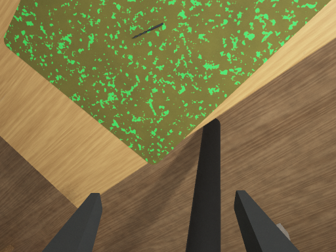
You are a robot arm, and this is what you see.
Please report the distance between the lens and pixel (334,209).
1) 56.8 inches
2) 123.0 inches
Answer:
1) 56.8 inches
What's the range from the camera to pixel (41,86)?
1) 17.9 inches
2) 37.4 inches
3) 25.9 inches
4) 12.4 inches
Answer:
1) 17.9 inches
How far into the scene is pixel (302,182), counting from the camera?
1) 55.5 inches
2) 39.0 inches
Answer:
1) 55.5 inches
Depth of pixel (185,9) from the viewer?
1) 14.1 inches
2) 4.1 inches
3) 7.6 inches
Answer:
1) 14.1 inches
